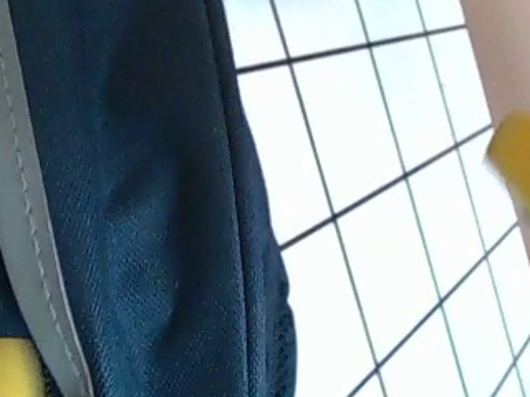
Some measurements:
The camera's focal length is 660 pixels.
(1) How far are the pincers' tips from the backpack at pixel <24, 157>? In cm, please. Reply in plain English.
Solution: The gap between the jaw tips and the backpack at pixel <24, 157> is about 13 cm.
